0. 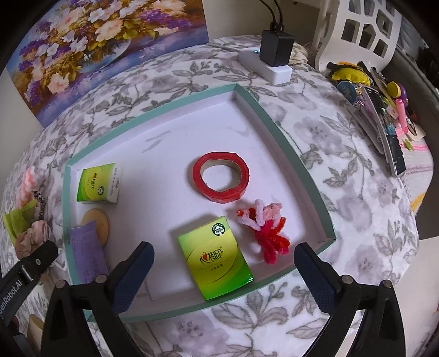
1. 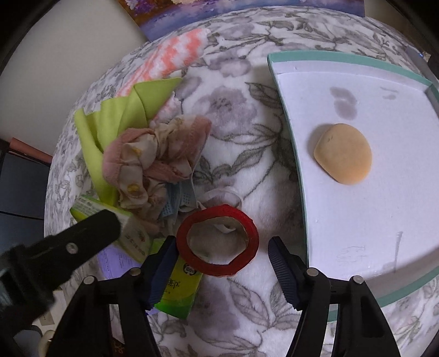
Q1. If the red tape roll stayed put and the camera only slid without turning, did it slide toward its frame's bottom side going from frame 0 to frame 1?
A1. no

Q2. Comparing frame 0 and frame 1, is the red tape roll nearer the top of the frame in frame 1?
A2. no

